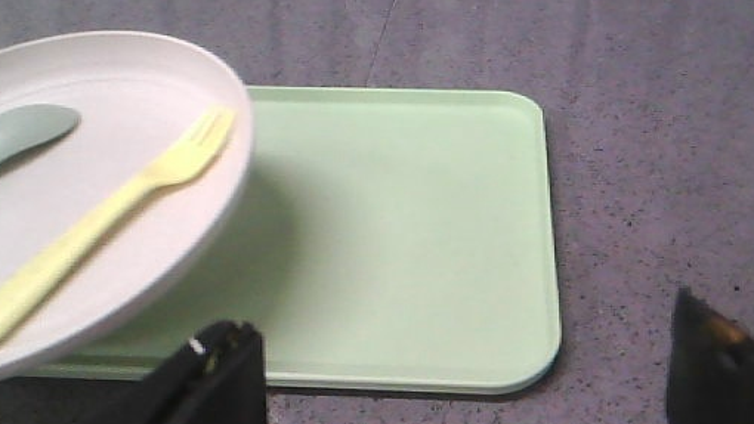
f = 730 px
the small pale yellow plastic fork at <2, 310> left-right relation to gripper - Left
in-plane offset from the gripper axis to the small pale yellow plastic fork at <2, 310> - Left 7.8 inches, then down 3.9 inches
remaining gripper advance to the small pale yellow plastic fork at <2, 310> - 7.0 inches
